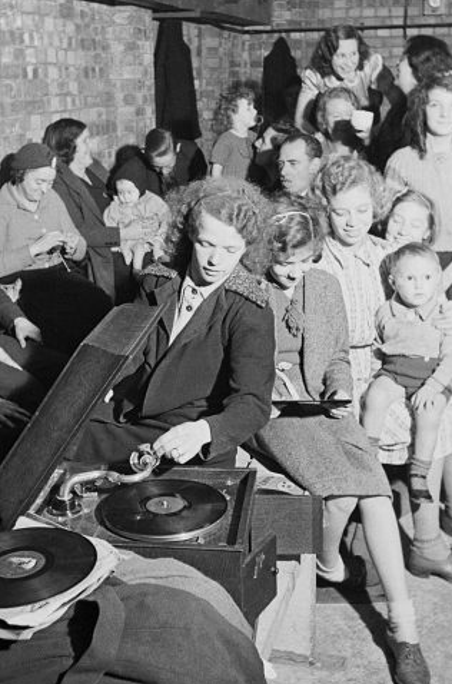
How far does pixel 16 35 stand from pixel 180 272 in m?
3.25

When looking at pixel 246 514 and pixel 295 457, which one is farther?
pixel 295 457

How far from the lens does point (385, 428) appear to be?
4082mm

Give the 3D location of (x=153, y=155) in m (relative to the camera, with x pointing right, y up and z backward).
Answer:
(-0.53, 1.38, -7.28)

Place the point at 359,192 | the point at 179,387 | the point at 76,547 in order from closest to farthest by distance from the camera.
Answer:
the point at 76,547
the point at 179,387
the point at 359,192

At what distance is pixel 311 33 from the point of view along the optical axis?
1174 cm

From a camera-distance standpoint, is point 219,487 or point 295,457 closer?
point 219,487

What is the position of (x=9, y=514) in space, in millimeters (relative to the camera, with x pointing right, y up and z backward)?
(-469, -372, -2150)

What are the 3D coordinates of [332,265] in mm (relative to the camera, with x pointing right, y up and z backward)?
(442, 318, -4103)

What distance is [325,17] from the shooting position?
11651 millimetres

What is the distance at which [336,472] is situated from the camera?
3476 mm

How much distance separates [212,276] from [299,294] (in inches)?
19.4

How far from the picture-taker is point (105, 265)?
593cm

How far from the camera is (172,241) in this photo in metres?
3.55

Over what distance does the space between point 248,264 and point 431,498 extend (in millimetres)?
1298

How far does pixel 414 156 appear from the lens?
492 centimetres

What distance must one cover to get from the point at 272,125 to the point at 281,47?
521 cm

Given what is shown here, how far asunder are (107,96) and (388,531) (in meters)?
5.16

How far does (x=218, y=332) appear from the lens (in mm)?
3343

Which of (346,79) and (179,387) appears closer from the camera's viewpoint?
(179,387)

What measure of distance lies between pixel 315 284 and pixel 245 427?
0.82 m

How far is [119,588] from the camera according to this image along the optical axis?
201 cm

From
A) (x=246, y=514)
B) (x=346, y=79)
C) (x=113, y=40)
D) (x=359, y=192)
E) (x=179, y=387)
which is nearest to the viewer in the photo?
(x=246, y=514)
